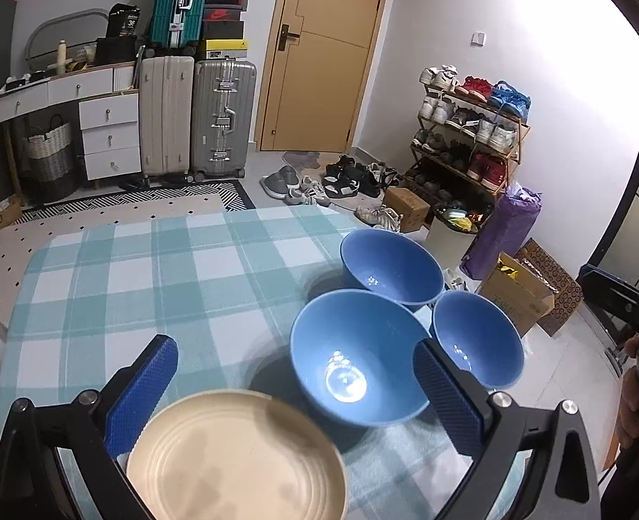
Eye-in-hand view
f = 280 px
The image puts the spot at (274,83) at a depth of 220 cm.
The checked cloth at (127,289) sits 42 cm from the camera.
How much farther the spot at (98,214) is than the spot at (365,458) from the camera: 108 cm.
From the viewpoint of this photo, the spot at (150,213) is 151 cm away.
The z-distance from the camera to the spot at (244,151) is 188 cm.
The checked cloth at (127,289) lies at a distance from the spot at (274,83) of about 245 cm.
